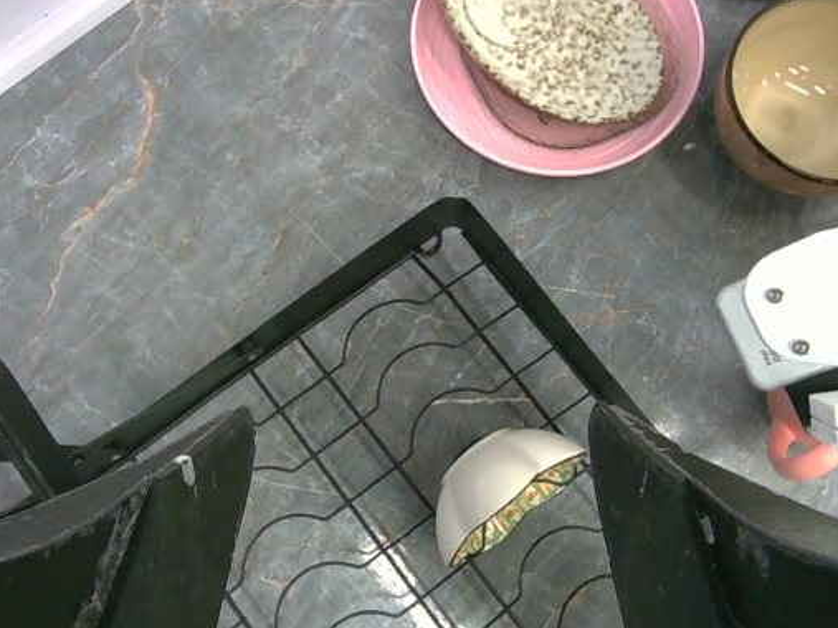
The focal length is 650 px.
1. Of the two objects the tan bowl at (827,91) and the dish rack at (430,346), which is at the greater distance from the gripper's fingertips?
the tan bowl
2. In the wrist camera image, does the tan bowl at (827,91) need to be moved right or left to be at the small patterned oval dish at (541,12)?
left
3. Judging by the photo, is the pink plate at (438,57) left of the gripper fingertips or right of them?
right
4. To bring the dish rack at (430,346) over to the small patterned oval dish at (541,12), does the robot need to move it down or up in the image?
up
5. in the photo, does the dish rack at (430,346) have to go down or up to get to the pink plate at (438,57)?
up
